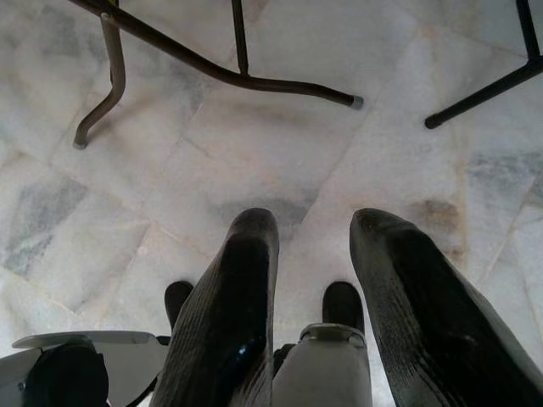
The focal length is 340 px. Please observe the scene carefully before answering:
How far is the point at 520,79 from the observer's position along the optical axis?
499mm

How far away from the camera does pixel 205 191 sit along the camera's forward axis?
70.8cm

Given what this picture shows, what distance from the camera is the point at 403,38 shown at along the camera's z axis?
69.3 centimetres

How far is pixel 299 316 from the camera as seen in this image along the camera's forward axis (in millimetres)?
639

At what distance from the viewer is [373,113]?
0.677 meters

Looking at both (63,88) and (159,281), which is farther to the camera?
(63,88)

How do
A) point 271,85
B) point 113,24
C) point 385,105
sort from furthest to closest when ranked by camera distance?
point 385,105
point 271,85
point 113,24

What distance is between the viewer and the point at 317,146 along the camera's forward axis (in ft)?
2.246

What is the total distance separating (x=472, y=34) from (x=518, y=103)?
0.537ft

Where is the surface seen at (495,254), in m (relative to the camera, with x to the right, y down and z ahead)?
(0.400, 0.093, 0.612)

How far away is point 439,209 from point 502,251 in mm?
130

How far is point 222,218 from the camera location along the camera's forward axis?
2.269ft

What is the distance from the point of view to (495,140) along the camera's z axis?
2.084 ft

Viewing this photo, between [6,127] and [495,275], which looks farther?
[6,127]

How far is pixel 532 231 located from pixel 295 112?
0.486 metres

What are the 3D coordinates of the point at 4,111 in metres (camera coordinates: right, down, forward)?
(-0.680, -0.233, 0.866)

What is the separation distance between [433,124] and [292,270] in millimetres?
387

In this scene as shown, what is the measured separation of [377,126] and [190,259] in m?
0.456

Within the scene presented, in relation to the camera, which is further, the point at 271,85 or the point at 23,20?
the point at 23,20

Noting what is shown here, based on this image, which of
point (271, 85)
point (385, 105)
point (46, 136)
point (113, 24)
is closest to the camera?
point (113, 24)

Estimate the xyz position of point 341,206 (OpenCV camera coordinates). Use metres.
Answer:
(0.133, 0.008, 0.658)

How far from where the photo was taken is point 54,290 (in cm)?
73.6

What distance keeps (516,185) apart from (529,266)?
146mm
